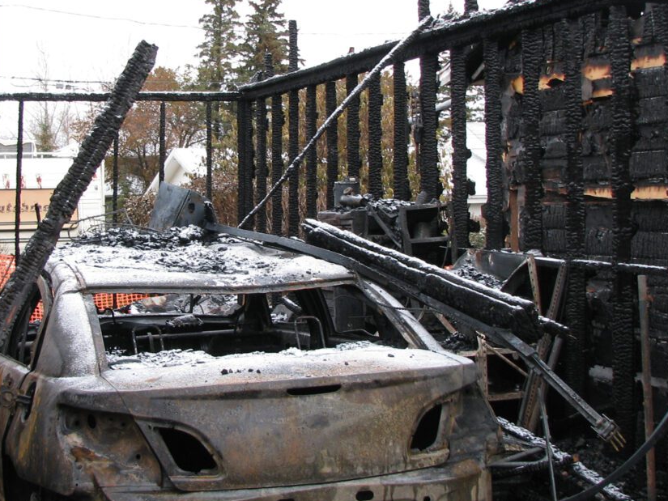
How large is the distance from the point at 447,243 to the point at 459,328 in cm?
90

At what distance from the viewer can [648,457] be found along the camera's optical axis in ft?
16.2

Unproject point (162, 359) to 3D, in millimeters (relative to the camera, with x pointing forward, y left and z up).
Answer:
(3890, 785, -500)

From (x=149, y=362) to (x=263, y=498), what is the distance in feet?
2.84

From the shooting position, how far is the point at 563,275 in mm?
5897

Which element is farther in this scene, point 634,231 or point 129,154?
point 129,154

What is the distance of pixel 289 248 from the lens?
546 centimetres

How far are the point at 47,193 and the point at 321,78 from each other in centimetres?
1608

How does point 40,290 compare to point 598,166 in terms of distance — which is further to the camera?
point 598,166

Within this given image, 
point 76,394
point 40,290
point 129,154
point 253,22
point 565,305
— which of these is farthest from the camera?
point 253,22

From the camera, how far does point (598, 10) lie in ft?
19.7

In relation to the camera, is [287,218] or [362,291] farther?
[287,218]

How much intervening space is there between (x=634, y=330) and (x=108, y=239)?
138 inches

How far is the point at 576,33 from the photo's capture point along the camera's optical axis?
5664 mm

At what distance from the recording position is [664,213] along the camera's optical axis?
604cm

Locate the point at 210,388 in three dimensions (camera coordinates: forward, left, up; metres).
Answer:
(3.47, 0.50, -0.56)

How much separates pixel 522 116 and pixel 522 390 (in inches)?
77.5

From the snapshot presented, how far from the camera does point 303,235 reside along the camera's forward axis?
26.2 ft

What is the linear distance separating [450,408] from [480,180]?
18723 millimetres

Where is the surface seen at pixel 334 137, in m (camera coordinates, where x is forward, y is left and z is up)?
(8.13, 0.00, 1.06)

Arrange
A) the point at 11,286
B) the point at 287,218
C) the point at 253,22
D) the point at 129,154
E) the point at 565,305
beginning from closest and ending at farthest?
the point at 11,286 < the point at 565,305 < the point at 287,218 < the point at 129,154 < the point at 253,22

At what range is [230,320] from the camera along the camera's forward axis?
5793mm

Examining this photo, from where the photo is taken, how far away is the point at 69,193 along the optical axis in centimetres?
248
